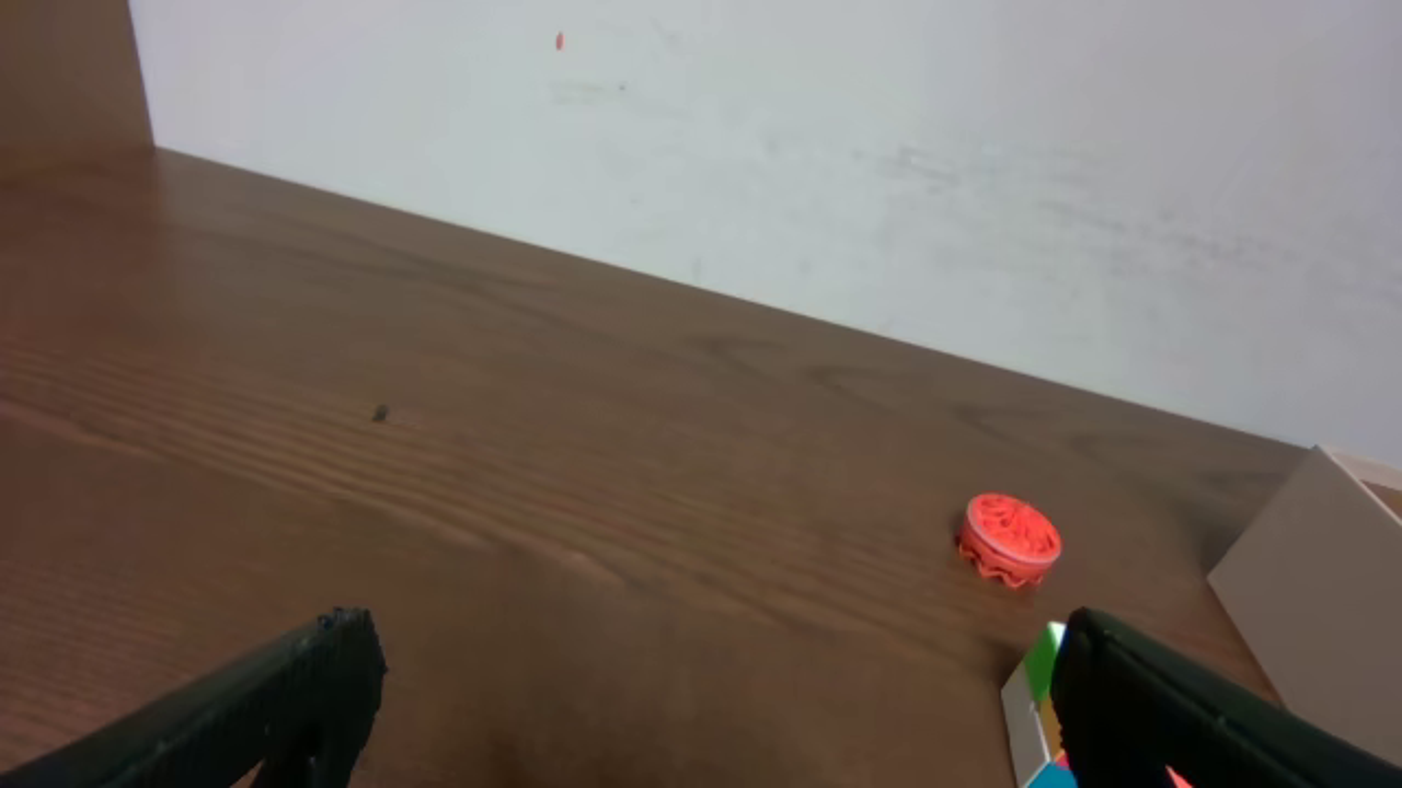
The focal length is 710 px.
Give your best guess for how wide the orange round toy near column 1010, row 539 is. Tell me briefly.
4.8 cm or so.
